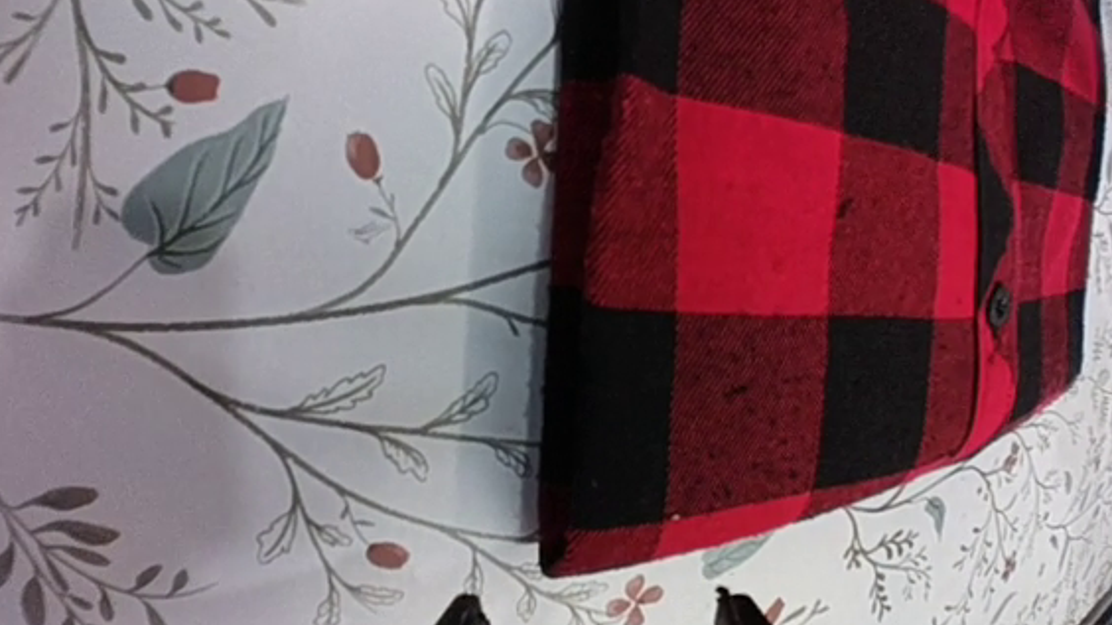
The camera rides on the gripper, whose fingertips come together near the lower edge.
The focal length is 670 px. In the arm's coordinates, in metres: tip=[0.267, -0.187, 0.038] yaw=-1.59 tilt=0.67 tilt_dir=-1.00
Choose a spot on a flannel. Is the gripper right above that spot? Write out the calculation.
Flannel: at (833, 95)
Going straight down, the gripper lands at: (499, 532)
Offset right in the image ≈ 0.064 m
Offset up in the image ≈ 0.086 m
Image right, in the arm's axes = (cos(yaw), sin(yaw)) = (cos(-1.59), sin(-1.59)) = (-0.019, -1.000)
Image up, in the arm's axes = (-sin(yaw), cos(yaw)) = (1.000, -0.019)
Move = offset right · image right + offset up · image up = 0.064 · (-0.019, -1.000) + 0.086 · (1.000, -0.019) = (0.085, -0.066) m
Goal = tip + move = (0.267, -0.187) + (0.085, -0.066) = (0.352, -0.253) m
Length of the move = √(0.085² + (-0.066)²) = 0.108 m
Lined up (within 0.02 m)? 0.108 ≥ 0.02, so no
